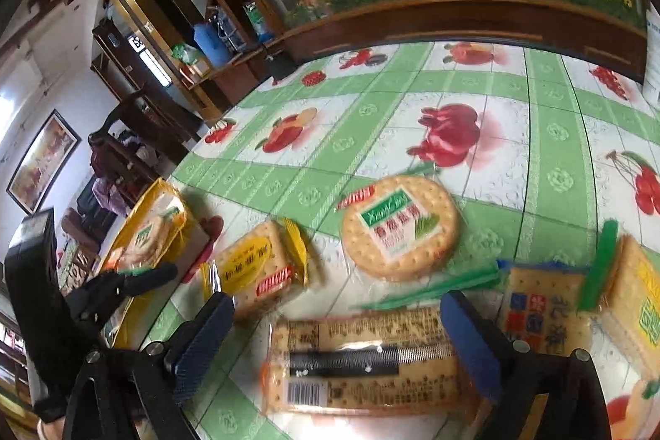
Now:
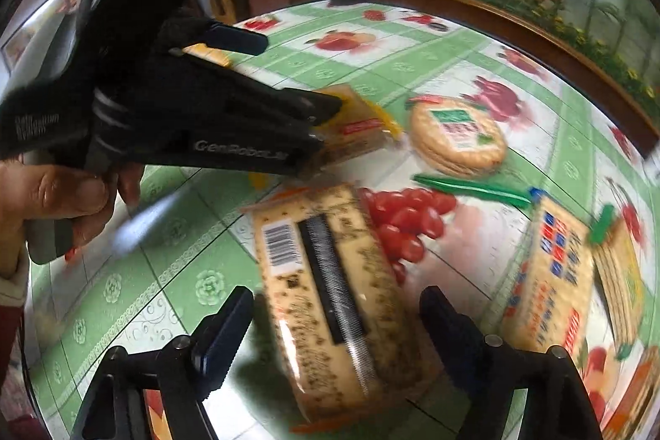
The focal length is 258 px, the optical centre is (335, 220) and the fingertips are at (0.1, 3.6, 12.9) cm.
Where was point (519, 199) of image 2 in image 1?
[485, 281]
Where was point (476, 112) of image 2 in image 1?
[416, 181]
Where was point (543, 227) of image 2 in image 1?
[508, 319]
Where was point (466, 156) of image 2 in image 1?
[403, 262]
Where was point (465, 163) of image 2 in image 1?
[405, 271]
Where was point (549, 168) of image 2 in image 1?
[527, 199]
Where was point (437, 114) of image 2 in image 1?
[368, 215]
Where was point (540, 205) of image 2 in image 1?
[508, 283]
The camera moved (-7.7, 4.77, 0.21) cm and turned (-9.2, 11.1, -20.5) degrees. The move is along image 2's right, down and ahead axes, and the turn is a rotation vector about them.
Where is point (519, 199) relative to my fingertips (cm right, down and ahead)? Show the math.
Same point in image 1: (485, 281)
Lens distortion: too large to triangulate
Depth: about 13.5 cm
Right of the camera: about 11.9 cm
Down from the camera: about -1.3 cm
From the fingertips = (right, down, depth) - fingertips = (11.9, -1.3, 13.5) - (0.1, 3.6, 12.9) = (11.8, -4.9, 0.6) cm
Between the fingers? no
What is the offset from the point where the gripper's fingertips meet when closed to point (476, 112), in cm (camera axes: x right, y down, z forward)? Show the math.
Same point in image 1: (416, 181)
Lens distortion: too large to triangulate
Depth: about 16.4 cm
Right of the camera: about 10.9 cm
Down from the camera: about -8.3 cm
From the fingertips = (right, down, depth) - fingertips = (10.9, -8.3, 16.4) - (0.1, 3.6, 12.9) = (10.8, -11.9, 3.5) cm
Between the fingers? no
